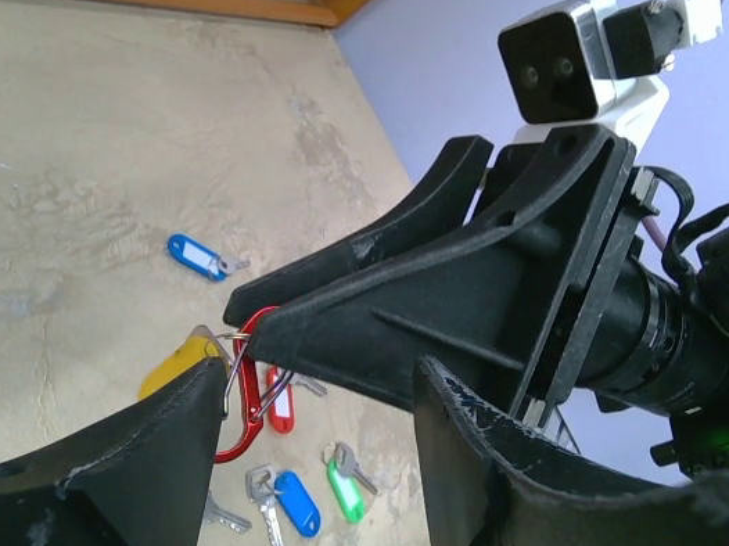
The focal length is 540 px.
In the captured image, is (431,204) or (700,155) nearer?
(431,204)

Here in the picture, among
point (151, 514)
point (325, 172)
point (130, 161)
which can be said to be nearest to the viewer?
point (151, 514)

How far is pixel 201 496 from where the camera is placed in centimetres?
11.9

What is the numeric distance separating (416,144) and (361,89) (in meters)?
0.096

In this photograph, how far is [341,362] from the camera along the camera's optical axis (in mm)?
152

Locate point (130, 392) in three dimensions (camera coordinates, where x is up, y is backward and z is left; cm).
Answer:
(-6.8, -30.1, 13.3)

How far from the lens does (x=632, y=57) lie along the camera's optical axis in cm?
19.1

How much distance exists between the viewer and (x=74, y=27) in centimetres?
36.5

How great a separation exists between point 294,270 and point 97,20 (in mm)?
322

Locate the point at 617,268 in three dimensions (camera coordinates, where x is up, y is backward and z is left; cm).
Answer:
(0.2, -17.6, -8.2)

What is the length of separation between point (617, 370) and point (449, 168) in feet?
0.325

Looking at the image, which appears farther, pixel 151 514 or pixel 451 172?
pixel 451 172

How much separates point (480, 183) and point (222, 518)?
24.4 centimetres

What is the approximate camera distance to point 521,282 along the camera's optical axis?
0.566ft

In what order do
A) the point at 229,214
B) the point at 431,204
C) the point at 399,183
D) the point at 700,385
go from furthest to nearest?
1. the point at 399,183
2. the point at 229,214
3. the point at 700,385
4. the point at 431,204

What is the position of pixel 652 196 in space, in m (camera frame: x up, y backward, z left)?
(0.024, -0.171, -0.090)

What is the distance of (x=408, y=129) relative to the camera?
679 mm

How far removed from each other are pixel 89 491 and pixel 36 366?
0.243 m

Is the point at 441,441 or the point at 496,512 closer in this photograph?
the point at 496,512

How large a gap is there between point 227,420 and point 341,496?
4.24 inches

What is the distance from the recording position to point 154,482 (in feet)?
0.294

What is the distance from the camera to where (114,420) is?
0.306 feet

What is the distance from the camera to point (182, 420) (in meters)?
0.104
